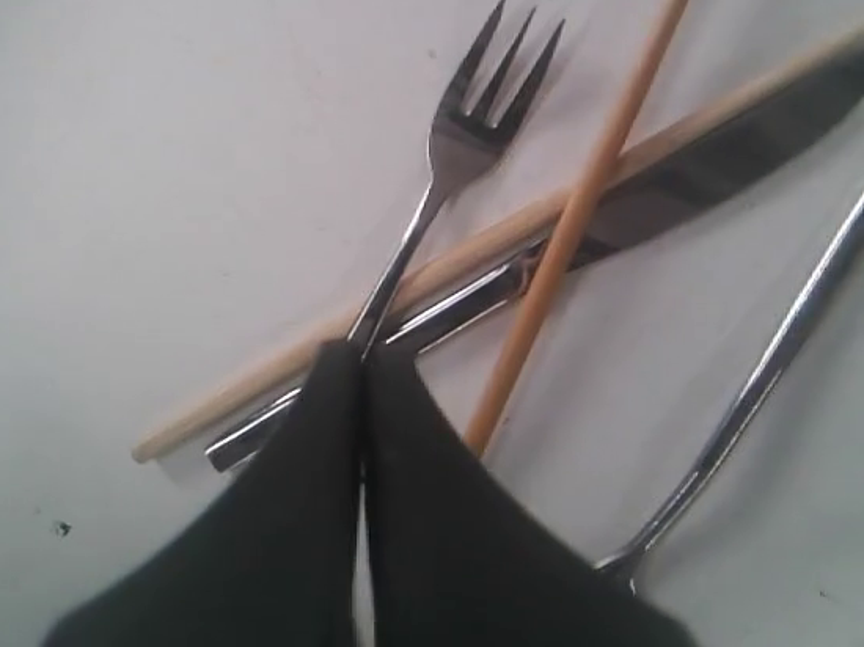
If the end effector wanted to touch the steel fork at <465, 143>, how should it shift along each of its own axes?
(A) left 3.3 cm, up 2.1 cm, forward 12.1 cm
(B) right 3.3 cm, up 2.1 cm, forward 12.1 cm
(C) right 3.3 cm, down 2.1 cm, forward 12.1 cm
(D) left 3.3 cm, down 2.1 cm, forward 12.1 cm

B

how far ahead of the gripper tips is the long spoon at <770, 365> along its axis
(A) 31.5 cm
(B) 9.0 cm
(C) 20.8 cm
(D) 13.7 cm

B

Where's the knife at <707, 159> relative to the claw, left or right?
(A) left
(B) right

B

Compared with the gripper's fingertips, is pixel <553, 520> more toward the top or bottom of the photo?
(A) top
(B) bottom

B

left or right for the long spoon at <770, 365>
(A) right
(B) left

A

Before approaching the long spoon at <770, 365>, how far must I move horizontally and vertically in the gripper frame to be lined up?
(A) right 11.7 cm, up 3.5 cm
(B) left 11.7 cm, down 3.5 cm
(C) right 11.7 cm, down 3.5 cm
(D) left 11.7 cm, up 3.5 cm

C

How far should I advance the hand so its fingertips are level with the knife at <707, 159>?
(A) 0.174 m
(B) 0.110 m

B

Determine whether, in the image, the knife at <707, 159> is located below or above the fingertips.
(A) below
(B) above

B

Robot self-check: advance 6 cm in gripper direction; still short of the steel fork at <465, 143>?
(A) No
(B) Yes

B

